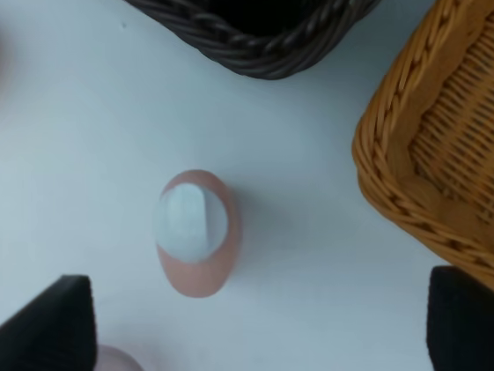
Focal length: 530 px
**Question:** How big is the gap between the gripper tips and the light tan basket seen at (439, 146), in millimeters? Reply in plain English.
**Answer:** The distance separating the light tan basket from the fingertips is 224 millimetres.

